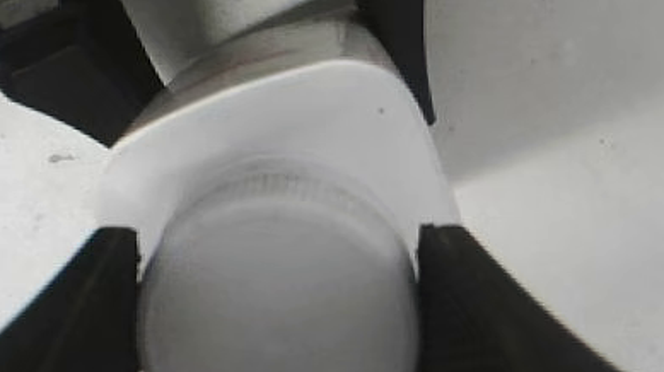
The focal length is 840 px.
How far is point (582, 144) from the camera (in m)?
0.228
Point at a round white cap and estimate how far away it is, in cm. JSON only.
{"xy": [277, 326], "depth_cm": 10.4}
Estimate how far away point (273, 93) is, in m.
0.135
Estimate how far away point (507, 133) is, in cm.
22.9
